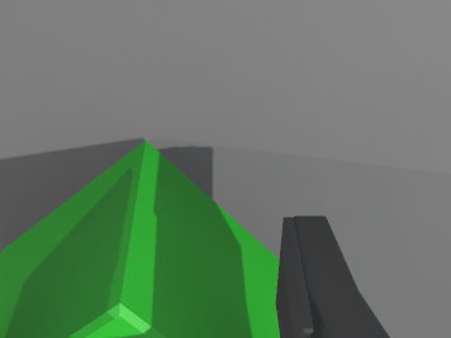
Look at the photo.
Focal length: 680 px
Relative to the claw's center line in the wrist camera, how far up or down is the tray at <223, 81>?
2.0 centimetres up.
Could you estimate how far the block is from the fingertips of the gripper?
1.6 centimetres.
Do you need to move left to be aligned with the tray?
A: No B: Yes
A
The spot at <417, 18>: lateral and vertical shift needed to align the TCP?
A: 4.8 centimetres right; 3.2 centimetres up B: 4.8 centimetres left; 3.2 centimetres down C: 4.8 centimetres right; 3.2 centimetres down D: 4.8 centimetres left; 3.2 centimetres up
A
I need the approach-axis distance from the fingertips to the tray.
2.4 centimetres.
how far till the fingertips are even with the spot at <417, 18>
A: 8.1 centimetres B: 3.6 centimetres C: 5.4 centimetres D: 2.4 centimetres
D
